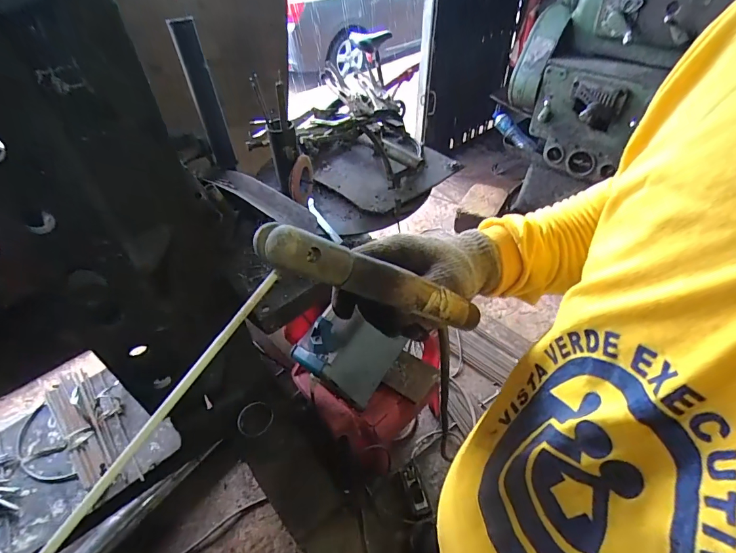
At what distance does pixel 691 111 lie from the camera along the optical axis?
215 mm

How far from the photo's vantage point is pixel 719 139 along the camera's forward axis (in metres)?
0.191

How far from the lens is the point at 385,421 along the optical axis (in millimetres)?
1153

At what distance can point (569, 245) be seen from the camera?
0.360 metres

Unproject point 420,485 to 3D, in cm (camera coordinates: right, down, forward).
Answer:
(15.4, 61.6, 117.2)

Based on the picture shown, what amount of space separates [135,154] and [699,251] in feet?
2.176

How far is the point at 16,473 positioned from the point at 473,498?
1.061m

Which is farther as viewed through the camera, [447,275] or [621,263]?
[447,275]

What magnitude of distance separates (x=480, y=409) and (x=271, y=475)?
28.47 inches

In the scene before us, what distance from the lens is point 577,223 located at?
1.208 ft

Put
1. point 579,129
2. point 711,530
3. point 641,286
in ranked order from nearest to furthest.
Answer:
point 711,530
point 641,286
point 579,129

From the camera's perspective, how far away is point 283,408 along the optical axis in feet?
4.072

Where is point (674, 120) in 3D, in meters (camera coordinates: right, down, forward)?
(0.174, -0.088, 0.225)

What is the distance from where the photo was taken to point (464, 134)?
8.448 ft

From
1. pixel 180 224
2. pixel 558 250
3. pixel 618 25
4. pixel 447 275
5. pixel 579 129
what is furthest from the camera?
pixel 579 129

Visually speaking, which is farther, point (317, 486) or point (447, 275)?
point (317, 486)

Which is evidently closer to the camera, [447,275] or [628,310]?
[628,310]

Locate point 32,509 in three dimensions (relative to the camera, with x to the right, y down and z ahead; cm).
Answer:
(-69.5, 48.2, 82.1)

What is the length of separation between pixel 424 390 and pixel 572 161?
1.218m

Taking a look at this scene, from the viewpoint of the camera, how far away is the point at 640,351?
199 millimetres

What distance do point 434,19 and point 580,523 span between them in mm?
2276

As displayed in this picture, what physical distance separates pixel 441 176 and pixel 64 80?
682mm

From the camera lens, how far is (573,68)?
1.507m
